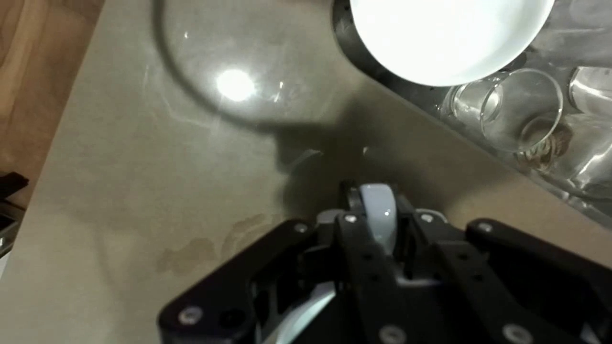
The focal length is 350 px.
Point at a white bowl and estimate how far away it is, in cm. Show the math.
Pixel: (442, 42)
Edge pixels: (364, 43), (530, 43)
Apparent size = 530 - 364 = 166 px
Physical size ≈ 13.2 cm
Depth = focal length · physical size / apparent size = 350 · 13.2 / 166 = 27.8 cm
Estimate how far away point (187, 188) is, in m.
0.209
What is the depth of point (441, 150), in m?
0.206
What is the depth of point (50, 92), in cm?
105.6
